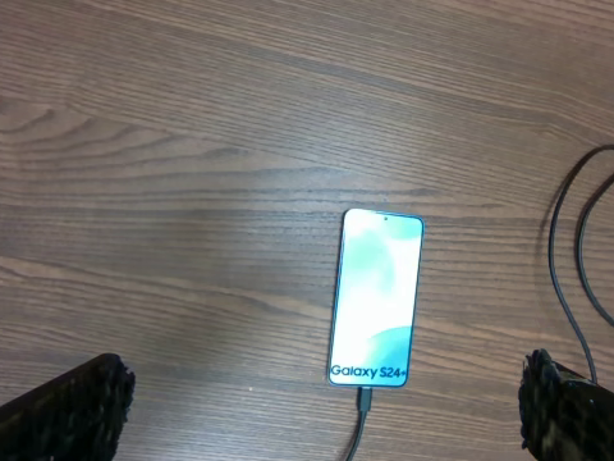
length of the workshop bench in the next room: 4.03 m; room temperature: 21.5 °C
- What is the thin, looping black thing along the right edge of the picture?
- A black cable
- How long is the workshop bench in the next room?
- 4.03 m
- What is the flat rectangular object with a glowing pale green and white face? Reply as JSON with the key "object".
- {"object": "smartphone"}
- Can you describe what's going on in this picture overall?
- A smartphone with a lit screen lies on a brown wood-grain surface, with a cable plugged into its bottom end. A black cable curves along the right side. Two dark shapes, likely the gripper's fingers, poke in at the lower left and lower right corners.
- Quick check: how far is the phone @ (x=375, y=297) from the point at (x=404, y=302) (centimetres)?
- Approximately 3 cm
